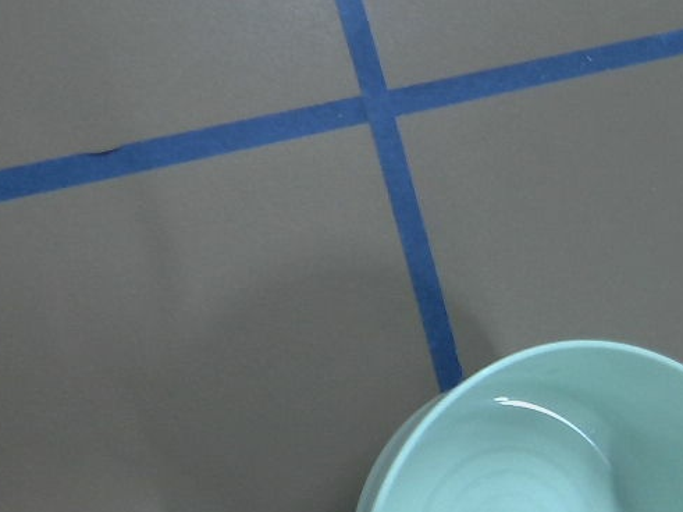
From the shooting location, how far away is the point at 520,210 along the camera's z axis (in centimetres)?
23.9

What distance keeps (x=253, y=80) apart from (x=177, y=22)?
0.103 feet

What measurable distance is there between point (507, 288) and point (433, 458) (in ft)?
0.215

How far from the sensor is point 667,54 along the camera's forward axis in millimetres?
259

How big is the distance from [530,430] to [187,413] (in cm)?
11.6

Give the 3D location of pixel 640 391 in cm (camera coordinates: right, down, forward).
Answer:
(9.2, 4.2, 20.5)

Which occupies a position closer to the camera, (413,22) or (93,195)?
(93,195)

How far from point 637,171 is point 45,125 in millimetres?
214

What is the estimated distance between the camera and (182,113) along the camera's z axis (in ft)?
0.697

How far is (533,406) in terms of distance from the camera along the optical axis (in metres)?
0.226

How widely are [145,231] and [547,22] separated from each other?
0.168 metres

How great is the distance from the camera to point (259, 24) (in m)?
0.220

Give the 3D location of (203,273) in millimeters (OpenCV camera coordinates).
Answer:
(-45, 6, 211)

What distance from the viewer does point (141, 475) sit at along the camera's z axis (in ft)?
0.664

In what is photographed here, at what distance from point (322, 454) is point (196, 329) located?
5.9 centimetres

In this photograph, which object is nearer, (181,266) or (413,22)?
(181,266)

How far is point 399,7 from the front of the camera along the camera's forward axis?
233mm

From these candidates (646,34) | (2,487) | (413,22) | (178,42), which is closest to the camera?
(2,487)

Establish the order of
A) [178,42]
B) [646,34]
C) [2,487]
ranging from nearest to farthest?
[2,487] < [178,42] < [646,34]

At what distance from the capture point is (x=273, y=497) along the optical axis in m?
0.212

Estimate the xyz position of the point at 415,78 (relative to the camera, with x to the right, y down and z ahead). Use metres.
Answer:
(0.026, -0.064, 0.233)

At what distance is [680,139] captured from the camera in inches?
10.14

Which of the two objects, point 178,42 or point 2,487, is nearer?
point 2,487
